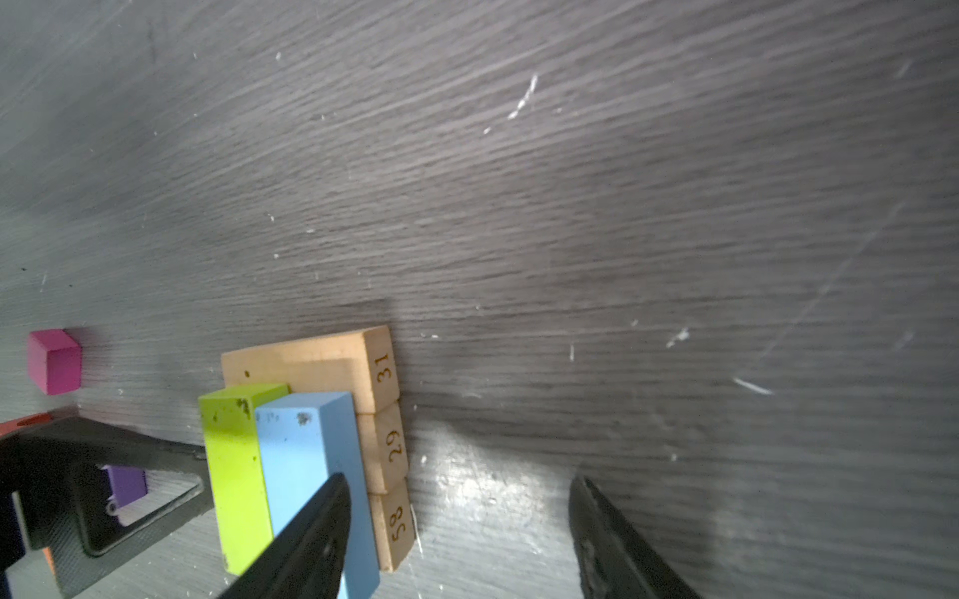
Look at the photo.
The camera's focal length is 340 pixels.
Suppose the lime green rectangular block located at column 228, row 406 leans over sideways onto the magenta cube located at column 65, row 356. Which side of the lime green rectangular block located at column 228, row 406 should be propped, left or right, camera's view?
Left.

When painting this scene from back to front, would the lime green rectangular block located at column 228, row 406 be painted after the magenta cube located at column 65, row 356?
Yes.

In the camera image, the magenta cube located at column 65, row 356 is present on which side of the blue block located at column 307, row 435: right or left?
Left.

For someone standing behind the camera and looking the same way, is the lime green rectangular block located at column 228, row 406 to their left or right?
Left.

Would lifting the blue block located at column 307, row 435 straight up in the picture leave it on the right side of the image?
No.

